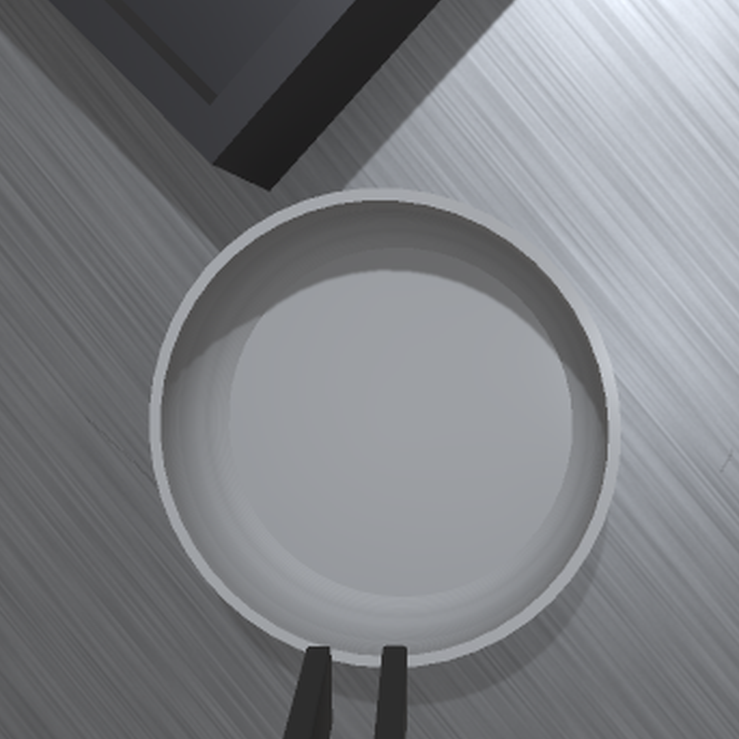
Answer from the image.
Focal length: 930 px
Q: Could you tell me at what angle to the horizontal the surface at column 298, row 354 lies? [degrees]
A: 0
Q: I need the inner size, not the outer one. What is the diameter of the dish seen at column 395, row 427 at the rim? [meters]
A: 0.089
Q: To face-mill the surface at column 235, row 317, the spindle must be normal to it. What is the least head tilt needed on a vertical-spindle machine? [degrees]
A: 56
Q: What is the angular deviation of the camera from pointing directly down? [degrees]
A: 14
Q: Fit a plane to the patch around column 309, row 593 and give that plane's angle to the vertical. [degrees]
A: 34
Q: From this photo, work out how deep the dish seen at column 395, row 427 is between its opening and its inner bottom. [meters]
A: 0.018
